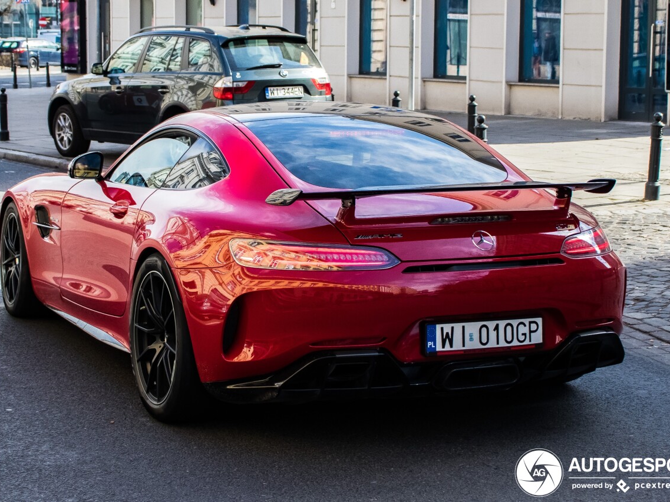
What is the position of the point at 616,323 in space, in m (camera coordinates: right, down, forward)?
(1.20, 0.31, 4.87)

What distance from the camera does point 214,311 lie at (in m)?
4.50

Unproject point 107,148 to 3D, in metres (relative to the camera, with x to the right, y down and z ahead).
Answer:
(-3.66, -1.65, 18.22)

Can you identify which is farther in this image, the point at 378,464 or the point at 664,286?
the point at 664,286

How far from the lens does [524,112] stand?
23234mm

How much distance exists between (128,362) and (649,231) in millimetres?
5708

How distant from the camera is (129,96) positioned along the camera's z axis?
50.3ft

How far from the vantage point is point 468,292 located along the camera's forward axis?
4424 mm

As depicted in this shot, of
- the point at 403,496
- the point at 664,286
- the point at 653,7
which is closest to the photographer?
the point at 403,496

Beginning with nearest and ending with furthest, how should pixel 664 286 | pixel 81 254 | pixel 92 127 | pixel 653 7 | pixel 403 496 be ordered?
pixel 403 496, pixel 81 254, pixel 664 286, pixel 92 127, pixel 653 7

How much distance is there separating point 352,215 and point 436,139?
1.27 metres

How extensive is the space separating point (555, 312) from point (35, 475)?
215 cm

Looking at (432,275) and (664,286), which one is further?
(664,286)

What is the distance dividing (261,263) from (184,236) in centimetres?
54

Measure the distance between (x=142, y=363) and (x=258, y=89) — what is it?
9.47 metres

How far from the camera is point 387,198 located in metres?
4.64

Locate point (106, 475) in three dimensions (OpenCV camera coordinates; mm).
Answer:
(-874, 859, 4330)

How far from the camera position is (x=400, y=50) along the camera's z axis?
26.4 metres

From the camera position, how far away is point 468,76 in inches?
967

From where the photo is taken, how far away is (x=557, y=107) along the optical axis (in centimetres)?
2241

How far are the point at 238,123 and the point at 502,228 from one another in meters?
1.47

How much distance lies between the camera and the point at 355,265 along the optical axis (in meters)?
4.34

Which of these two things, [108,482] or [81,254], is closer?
[108,482]
